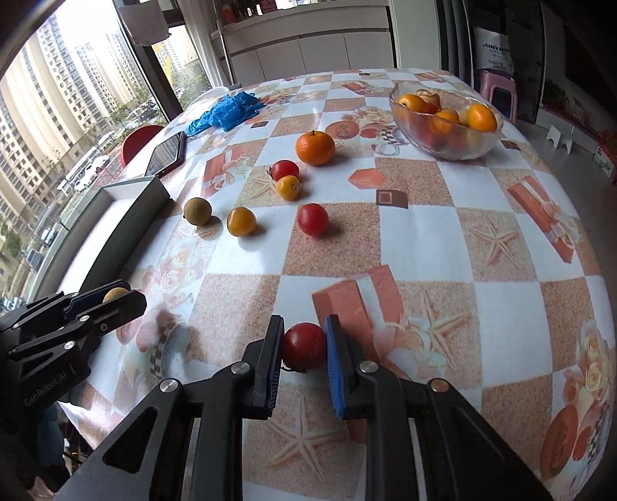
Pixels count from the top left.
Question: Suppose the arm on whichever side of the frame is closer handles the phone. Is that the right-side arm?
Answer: No.

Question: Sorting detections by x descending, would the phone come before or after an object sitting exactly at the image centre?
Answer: After.

